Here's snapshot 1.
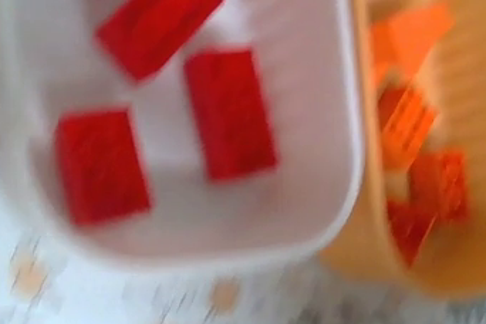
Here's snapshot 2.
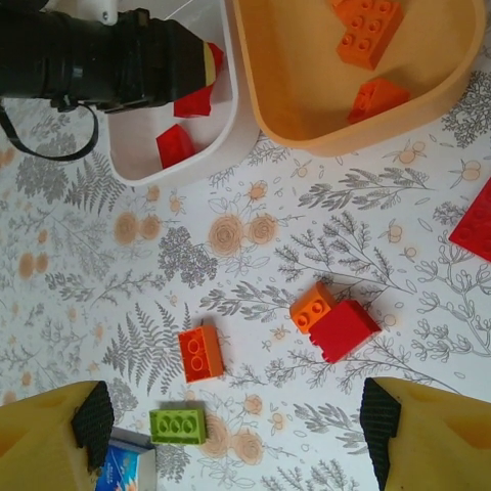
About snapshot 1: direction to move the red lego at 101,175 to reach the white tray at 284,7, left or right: right
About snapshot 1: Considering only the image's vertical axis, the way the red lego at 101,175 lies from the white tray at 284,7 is down.
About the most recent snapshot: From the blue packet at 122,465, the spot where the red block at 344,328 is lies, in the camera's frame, 195 mm to the right, 163 mm up and 108 mm back.
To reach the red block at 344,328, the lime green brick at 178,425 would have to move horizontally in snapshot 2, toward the right.
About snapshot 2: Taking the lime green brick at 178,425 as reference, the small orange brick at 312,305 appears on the right side in the photo.
